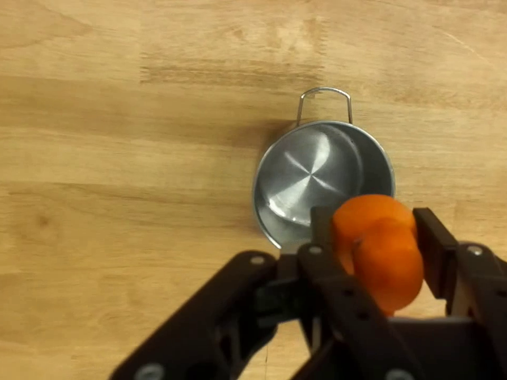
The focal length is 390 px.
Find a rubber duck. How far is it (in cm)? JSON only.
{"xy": [383, 253], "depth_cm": 13.9}
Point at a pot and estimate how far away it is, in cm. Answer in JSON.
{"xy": [304, 159], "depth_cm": 29.5}
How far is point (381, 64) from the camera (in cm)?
30.1
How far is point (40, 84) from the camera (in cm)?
27.7
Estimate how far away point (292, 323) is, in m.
0.355
